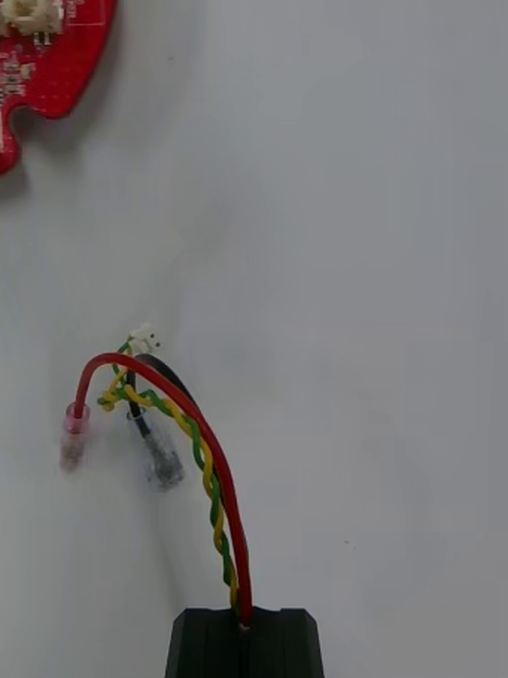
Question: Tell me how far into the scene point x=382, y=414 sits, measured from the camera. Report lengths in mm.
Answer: around 147 millimeters

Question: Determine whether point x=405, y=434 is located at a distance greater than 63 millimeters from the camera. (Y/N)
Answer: Y

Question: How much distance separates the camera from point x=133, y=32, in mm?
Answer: around 126 millimeters

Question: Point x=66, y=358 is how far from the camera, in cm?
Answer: around 13.8 centimeters

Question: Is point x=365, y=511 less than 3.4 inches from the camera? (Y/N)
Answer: N

